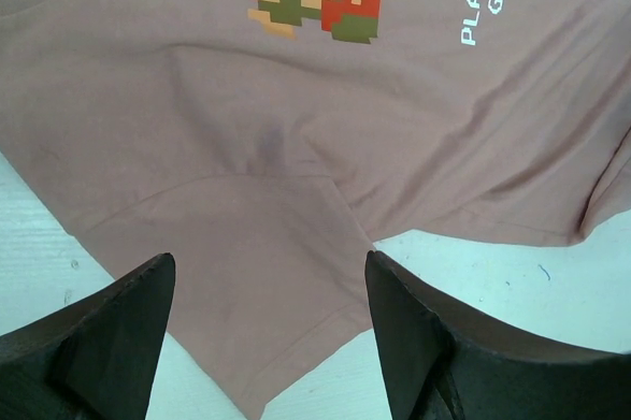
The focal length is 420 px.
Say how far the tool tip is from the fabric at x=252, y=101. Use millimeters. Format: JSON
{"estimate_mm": 137}
